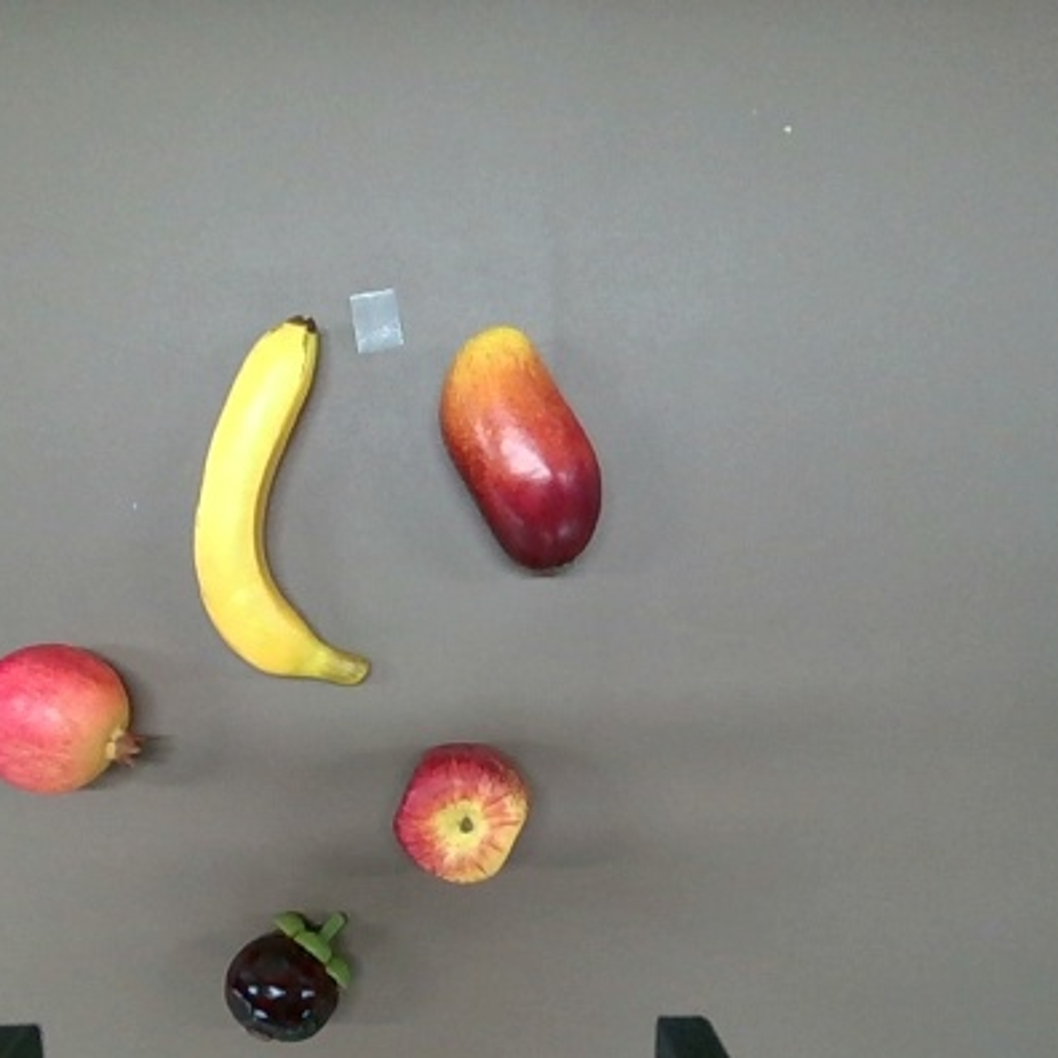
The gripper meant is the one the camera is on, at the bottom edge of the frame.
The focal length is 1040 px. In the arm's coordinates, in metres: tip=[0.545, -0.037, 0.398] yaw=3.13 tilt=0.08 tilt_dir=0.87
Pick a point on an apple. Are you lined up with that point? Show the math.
Apple: pixel (463, 800)
Where the gripper would land: (443, 654)
Offset right in the image ≈ 0.011 m
Offset up in the image ≈ -0.064 m
Image right, in the arm's axes = (cos(yaw), sin(yaw)) = (cos(3.13), sin(3.13)) = (-1.000, 0.012)
Image up, in the arm's axes = (-sin(yaw), cos(yaw)) = (-0.012, -1.000)
Move = offset right × image right + offset up × image up = 0.011 × (-1.000, 0.012) + (-0.064) × (-0.012, -1.000) = (-0.010, 0.064) m
New position = tip + move = (0.545, -0.037) + (-0.010, 0.064) = (0.535, 0.027) m
Distance to move = √((-0.010)² + 0.064²) = 0.065 m
Lined up (within 0.02 m)? 0.065 ≥ 0.02, so no
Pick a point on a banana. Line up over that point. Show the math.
Banana: pixel (249, 613)
Where the gripper would land: (443, 654)
Offset right in the image ≈ -0.097 m
Offset up in the image ≈ 0.028 m
Image right, in the arm's axes = (cos(yaw), sin(yaw)) = (cos(3.13), sin(3.13)) = (-1.000, 0.012)
Image up, in the arm's axes = (-sin(yaw), cos(yaw)) = (-0.012, -1.000)
Move = offset right × image right + offset up × image up = -0.097 × (-1.000, 0.012) + 0.028 × (-0.012, -1.000) = (0.097, -0.029) m
New position = tip + move = (0.545, -0.037) + (0.097, -0.029) = (0.642, -0.066) m
Distance to move = √(0.097² + (-0.029)²) = 0.101 m
Lined up before the move (within 0.02 m)? 0.101 ≥ 0.02, so no
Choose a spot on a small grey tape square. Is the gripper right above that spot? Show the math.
Small grey tape square: pixel (375, 313)
Where the gripper would land: (443, 654)
Offset right in the image ≈ -0.031 m
Offset up in the image ≈ 0.180 m
Image right, in the arm's axes = (cos(yaw), sin(yaw)) = (cos(3.13), sin(3.13)) = (-1.000, 0.012)
Image up, in the arm's axes = (-sin(yaw), cos(yaw)) = (-0.012, -1.000)
Move = offset right × image right + offset up × image up = -0.031 × (-1.000, 0.012) + 0.180 × (-0.012, -1.000) = (0.029, -0.180) m
New position = tip + move = (0.545, -0.037) + (0.029, -0.180) = (0.574, -0.217) m
Distance to move = √(0.029² + (-0.180)²) = 0.182 m
Lined up (within 0.02 m)? 0.182 ≥ 0.02, so no
